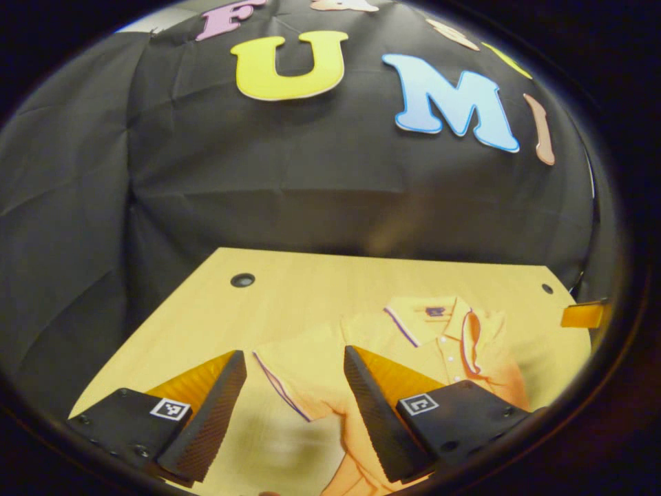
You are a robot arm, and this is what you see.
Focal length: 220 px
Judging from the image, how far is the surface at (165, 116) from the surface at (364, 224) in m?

0.779 m

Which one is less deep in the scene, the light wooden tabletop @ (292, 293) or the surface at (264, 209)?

the light wooden tabletop @ (292, 293)

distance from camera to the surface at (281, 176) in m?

0.544 m

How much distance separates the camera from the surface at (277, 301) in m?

0.407 m

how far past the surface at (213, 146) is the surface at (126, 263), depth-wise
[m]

0.078 m

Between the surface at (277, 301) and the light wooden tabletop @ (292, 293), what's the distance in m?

0.041 m

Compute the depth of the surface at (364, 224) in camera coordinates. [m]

0.580 m

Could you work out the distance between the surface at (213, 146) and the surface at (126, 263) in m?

0.627 m

